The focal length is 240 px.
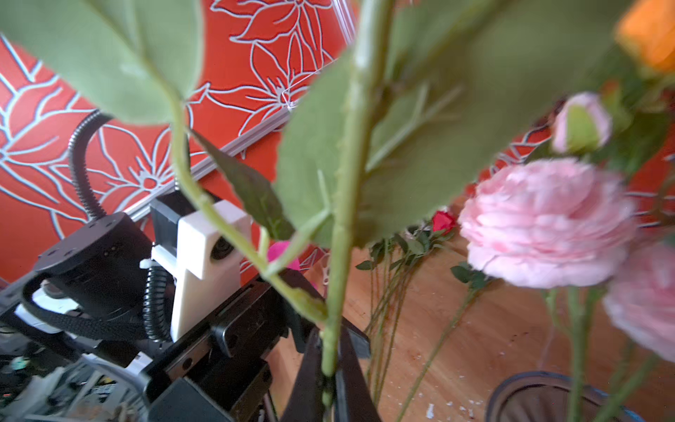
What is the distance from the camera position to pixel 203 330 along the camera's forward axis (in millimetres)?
150

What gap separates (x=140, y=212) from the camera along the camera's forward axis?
0.558 meters

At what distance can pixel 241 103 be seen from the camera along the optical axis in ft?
2.061

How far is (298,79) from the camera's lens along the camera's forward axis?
69.0 centimetres

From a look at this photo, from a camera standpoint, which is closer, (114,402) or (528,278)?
(528,278)

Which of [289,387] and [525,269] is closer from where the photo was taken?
[525,269]

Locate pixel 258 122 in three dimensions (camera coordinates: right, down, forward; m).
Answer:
(-0.200, -0.216, 0.660)

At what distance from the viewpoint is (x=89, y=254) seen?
156mm

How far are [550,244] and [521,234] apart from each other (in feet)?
0.036

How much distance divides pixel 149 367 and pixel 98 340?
107 mm

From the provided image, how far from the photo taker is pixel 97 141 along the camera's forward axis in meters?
0.503

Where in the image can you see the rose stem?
(347, 219)

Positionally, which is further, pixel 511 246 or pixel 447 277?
pixel 447 277

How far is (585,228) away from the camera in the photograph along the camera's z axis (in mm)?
105

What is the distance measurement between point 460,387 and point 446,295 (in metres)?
0.163

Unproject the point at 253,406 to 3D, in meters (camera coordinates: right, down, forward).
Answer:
(-0.051, 0.125, 0.158)

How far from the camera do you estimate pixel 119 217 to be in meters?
0.175

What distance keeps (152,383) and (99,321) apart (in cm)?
9.8
